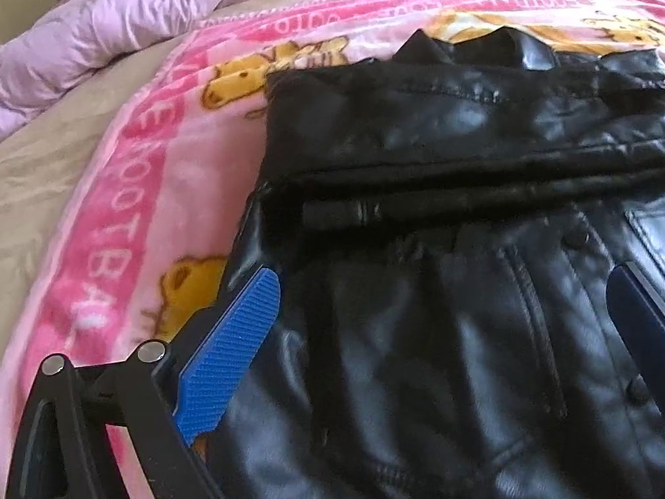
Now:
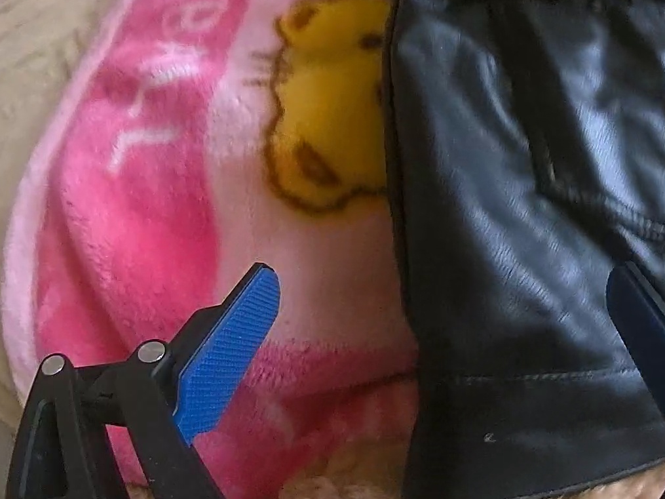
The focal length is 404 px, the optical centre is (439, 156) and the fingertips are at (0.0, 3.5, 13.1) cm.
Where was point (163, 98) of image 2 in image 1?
[85, 340]
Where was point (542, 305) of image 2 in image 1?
out of view
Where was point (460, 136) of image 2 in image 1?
[251, 411]
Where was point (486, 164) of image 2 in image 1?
[268, 434]
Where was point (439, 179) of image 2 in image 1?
[232, 444]
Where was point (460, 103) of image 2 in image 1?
[257, 382]
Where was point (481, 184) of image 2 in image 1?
[261, 449]
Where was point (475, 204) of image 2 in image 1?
[253, 464]
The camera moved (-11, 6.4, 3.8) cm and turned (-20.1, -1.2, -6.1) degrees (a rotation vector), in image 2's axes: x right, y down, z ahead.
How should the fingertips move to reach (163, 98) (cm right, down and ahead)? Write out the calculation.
Match in image 1: (85, 340)
Lens distortion: too large to triangulate
Depth ≈ 17.4 cm
Right of the camera ≈ -14.4 cm
Down from the camera ≈ -3.0 cm
From the fingertips = (right, down, depth) − fingertips = (-14.4, -3.0, 17.4) − (0.0, 3.5, 13.1) = (-14.4, -6.5, 4.3) cm
Between the fingers? no
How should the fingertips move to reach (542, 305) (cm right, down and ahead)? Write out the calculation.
Match in image 1: out of view, so can't triangulate
Depth ≈ 12.4 cm
Right of the camera ≈ 3.4 cm
Down from the camera ≈ 4.9 cm
From the fingertips = (right, down, depth) − fingertips = (3.4, 4.9, 12.4) − (0.0, 3.5, 13.1) = (3.4, 1.4, -0.7) cm
Between the fingers? maybe
